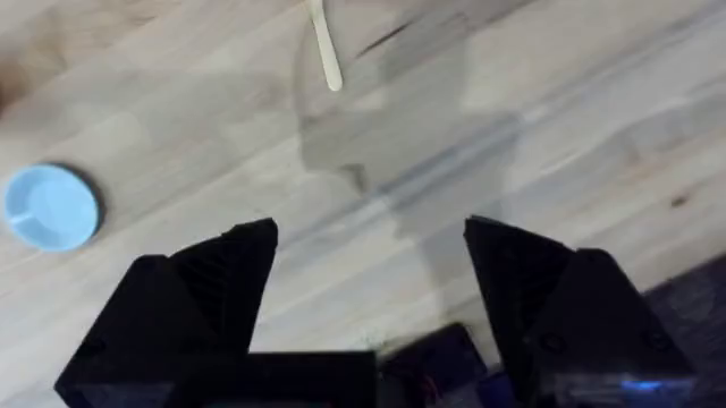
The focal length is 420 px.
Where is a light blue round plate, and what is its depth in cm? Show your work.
Pixel: (51, 203)
Edges: (52, 166), (52, 251)
Apparent size = 251 − 166 = 85 px
Physical size ≈ 7.9 cm
Depth = focal length × physical size ÷ apparent size = 420 × 7.9 ÷ 85 = 39.0 cm
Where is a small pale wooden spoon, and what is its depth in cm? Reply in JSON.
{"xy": [331, 67], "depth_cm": 35.6}
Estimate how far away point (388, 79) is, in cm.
36.4
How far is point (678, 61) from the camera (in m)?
0.37
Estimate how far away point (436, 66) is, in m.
0.36
